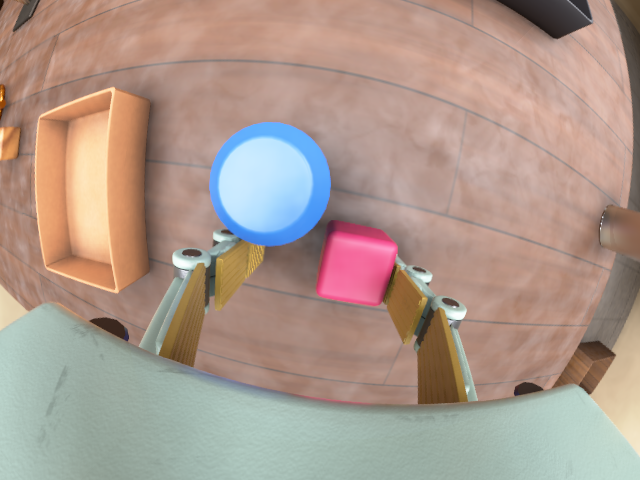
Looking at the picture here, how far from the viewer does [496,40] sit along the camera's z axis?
15.8 cm

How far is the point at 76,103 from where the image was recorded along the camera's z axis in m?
0.134

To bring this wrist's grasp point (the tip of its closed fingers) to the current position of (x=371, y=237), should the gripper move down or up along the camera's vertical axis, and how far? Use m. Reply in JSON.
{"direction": "up", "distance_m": 0.020}

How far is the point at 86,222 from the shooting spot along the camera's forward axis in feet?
0.697

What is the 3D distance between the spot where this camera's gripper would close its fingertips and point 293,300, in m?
0.056

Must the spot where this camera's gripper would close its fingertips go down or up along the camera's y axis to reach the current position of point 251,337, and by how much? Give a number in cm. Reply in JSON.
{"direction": "down", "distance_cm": 8.2}

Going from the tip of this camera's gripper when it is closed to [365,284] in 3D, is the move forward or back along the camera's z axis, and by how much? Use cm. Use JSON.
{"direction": "back", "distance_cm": 2.8}

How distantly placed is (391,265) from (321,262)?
4.8 cm

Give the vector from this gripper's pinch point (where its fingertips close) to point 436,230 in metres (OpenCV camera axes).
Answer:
(0.102, -0.026, 0.012)

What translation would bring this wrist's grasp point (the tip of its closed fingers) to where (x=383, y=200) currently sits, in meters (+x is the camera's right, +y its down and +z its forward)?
(0.052, -0.051, 0.007)

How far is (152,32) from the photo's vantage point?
164mm

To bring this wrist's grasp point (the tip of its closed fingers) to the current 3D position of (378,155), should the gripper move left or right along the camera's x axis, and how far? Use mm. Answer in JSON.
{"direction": "right", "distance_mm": 47}

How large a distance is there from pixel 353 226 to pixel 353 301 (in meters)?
0.056

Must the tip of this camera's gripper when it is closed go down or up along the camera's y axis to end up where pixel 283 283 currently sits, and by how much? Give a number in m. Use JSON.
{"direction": "down", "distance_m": 0.021}

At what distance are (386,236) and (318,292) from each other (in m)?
0.063

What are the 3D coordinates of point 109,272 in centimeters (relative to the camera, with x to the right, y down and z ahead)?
(-22.2, 3.4, 20.4)

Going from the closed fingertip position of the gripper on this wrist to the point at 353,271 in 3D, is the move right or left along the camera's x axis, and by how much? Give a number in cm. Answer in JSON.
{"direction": "right", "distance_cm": 2.1}

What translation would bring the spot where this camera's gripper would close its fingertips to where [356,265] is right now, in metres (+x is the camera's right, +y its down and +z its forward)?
(0.023, -0.001, -0.032)

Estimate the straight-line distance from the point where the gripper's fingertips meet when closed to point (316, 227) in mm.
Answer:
32

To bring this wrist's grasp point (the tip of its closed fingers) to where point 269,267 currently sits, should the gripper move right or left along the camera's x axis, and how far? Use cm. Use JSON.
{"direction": "left", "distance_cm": 4.6}
